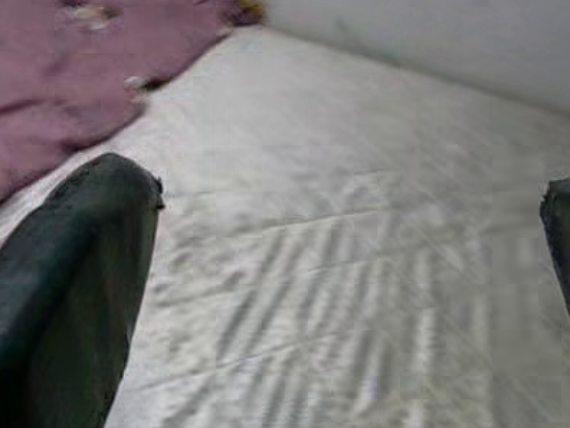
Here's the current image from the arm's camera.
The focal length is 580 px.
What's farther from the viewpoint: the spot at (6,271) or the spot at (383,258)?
spot at (383,258)
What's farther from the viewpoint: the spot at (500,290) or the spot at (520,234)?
spot at (520,234)
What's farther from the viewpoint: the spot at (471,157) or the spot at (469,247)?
spot at (471,157)
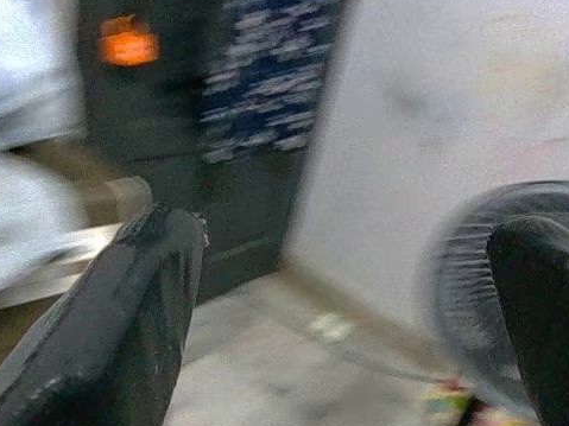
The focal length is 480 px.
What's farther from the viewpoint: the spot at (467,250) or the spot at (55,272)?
spot at (467,250)
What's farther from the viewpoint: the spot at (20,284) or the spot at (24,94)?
spot at (24,94)
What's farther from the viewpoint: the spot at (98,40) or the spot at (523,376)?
spot at (98,40)
